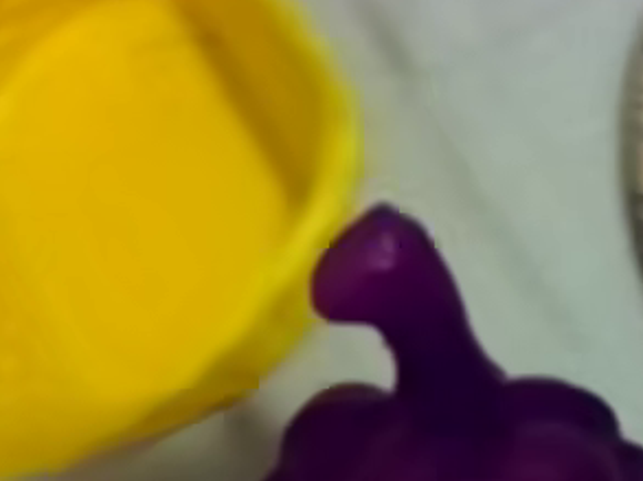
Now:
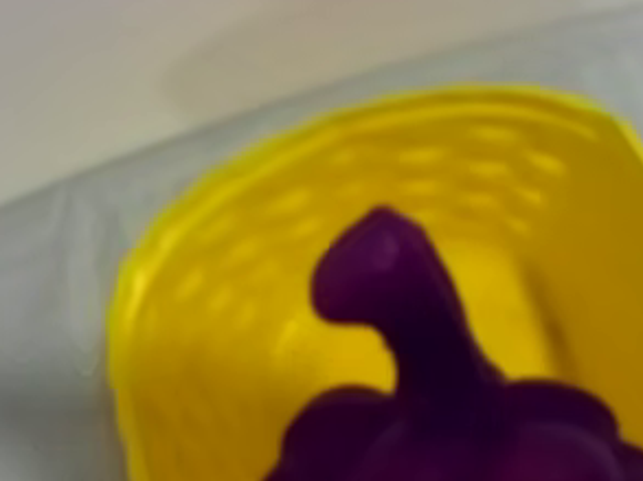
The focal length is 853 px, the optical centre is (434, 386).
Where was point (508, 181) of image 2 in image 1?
out of view
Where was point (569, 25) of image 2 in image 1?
out of view
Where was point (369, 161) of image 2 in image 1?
out of view
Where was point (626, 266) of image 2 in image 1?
out of view
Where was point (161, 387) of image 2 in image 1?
out of view
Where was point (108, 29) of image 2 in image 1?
out of view
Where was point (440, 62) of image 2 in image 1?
out of view
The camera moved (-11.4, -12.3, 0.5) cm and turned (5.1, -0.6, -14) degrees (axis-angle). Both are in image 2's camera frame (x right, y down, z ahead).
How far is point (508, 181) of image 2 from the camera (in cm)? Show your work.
Same point in image 1: out of view, so can't triangulate
Estimated depth ≈ 32.6 cm
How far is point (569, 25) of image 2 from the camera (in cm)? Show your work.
Same point in image 1: out of view, so can't triangulate
Estimated depth ≈ 39.9 cm
